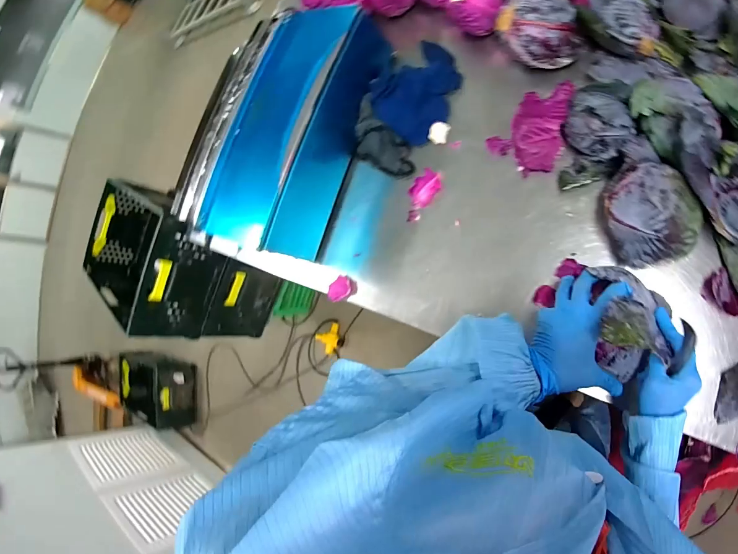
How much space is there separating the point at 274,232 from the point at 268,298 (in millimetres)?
707

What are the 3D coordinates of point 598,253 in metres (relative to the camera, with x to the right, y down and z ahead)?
(0.342, -0.043, 0.495)

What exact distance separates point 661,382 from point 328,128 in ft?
2.159

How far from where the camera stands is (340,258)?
701mm

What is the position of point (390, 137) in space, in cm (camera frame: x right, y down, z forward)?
(3.8, -25.6, 66.4)

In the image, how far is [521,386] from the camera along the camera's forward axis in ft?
1.172

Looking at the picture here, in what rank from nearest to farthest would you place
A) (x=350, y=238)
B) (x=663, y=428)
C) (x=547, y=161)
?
(x=663, y=428) < (x=547, y=161) < (x=350, y=238)

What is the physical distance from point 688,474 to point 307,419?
2.661 feet

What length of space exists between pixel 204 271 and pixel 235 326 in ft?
0.902

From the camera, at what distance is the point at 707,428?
1.201ft

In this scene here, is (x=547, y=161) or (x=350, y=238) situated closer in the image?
(x=547, y=161)

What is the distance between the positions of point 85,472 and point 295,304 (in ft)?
4.338

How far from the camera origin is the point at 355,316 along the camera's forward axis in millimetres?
1518

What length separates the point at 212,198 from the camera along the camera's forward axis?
2.165 ft

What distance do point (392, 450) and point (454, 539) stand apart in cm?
6.3

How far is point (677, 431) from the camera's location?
11.39 inches

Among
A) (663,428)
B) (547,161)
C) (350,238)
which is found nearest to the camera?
(663,428)

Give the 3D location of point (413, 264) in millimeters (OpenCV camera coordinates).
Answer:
(74, -21, 633)

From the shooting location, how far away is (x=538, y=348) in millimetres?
388

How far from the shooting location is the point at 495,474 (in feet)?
0.691

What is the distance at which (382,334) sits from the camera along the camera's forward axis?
1.710 metres

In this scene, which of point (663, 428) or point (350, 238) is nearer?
point (663, 428)
